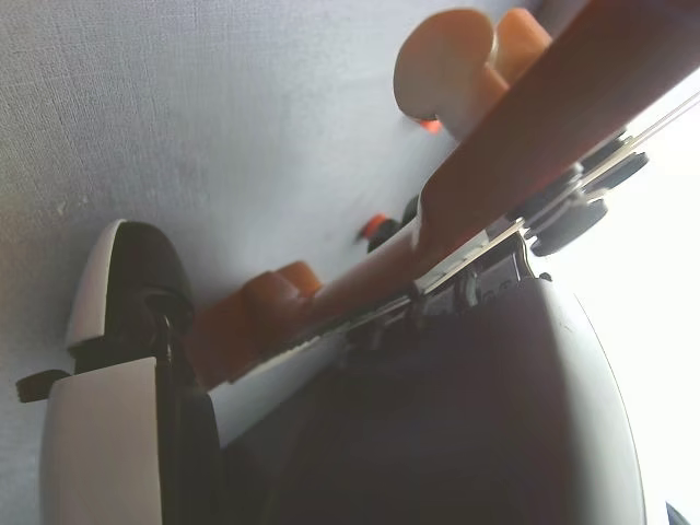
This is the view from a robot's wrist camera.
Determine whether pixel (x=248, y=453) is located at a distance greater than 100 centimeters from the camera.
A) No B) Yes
A
